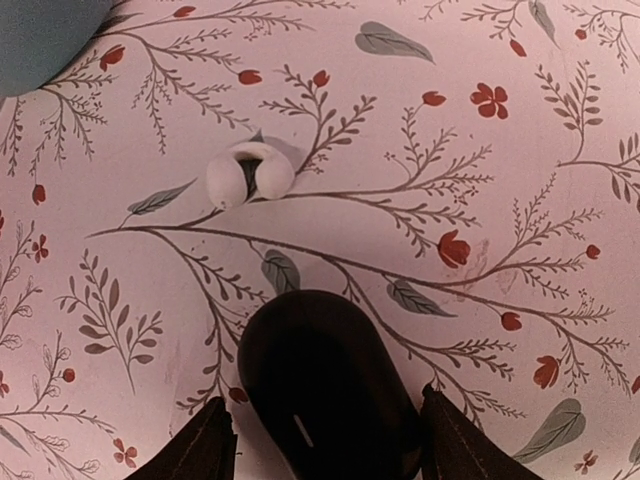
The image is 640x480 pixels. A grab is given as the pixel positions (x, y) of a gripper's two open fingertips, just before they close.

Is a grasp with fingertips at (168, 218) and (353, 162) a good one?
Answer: Yes

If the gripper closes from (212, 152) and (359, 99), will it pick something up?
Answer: No

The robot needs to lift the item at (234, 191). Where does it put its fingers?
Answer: [[190, 222], [308, 133]]

